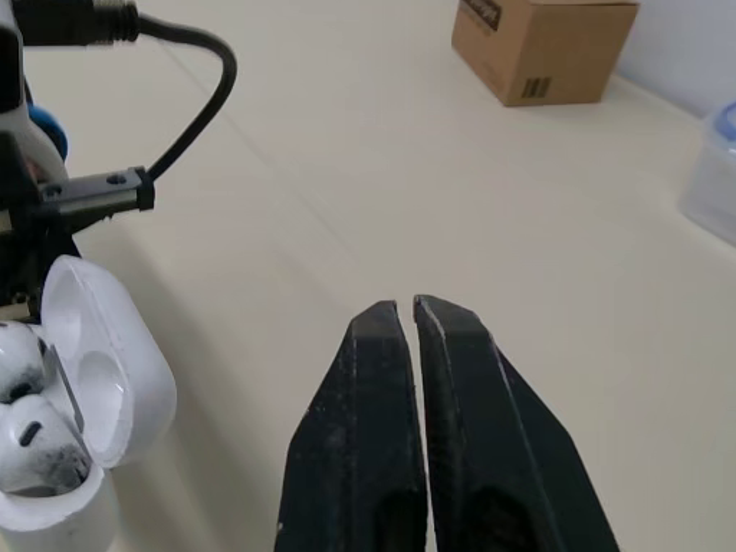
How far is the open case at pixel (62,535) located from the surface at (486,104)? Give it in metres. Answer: 0.501 metres
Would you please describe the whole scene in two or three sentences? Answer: A dark two-fingered gripper points over a pale, mostly empty surface. On the left are an open white case holding a pair of earbuds and some dark equipment with a black cable. Toward the upper right are a brown cardboard box and part of a translucent container with a blue top.
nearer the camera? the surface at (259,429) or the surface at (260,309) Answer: the surface at (259,429)
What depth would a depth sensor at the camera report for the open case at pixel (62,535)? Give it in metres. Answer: 0.093 metres
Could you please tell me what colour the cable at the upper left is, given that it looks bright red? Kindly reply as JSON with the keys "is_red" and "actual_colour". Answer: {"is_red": false, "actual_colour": "black"}
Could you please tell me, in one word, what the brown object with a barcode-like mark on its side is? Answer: Box
